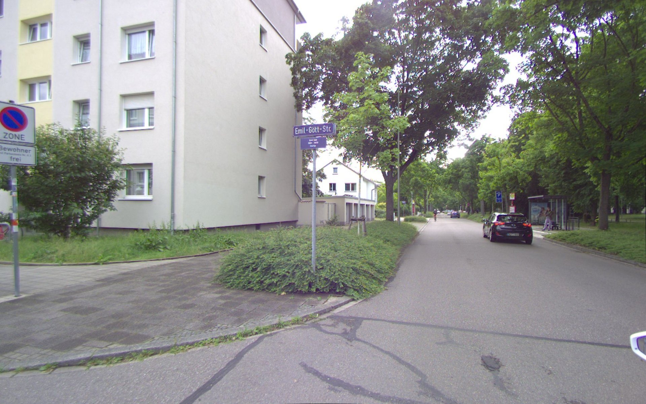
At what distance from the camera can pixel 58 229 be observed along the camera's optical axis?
1078cm

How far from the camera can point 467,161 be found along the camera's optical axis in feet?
182

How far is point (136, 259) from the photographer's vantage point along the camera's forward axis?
8.61 metres

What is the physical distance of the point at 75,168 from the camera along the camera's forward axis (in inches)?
403

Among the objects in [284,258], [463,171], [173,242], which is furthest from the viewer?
[463,171]

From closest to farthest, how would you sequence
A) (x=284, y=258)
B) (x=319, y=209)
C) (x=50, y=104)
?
(x=284, y=258)
(x=50, y=104)
(x=319, y=209)

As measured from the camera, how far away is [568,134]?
1553 cm

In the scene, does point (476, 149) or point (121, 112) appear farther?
point (476, 149)

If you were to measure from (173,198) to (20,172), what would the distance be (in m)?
4.46

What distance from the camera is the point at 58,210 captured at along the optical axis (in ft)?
33.4

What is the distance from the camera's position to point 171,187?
12846mm

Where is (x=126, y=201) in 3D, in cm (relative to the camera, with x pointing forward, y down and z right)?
(1357, -13, -817)

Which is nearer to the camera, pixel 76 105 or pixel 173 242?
pixel 173 242

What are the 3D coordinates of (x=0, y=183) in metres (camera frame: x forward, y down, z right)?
(9.89, -0.61, -9.71)

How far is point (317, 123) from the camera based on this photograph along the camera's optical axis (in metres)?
5.89

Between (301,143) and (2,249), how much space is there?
29.3ft

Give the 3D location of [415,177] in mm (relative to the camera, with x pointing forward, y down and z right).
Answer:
(42485, -3351, 11473)

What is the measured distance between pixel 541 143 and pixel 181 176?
3396cm

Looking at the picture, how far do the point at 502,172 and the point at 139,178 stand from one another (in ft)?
107

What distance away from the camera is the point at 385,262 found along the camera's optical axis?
27.6 feet

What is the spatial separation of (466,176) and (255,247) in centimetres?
5427

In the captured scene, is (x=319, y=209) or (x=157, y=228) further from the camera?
(x=319, y=209)

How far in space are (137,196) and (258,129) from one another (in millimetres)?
7931
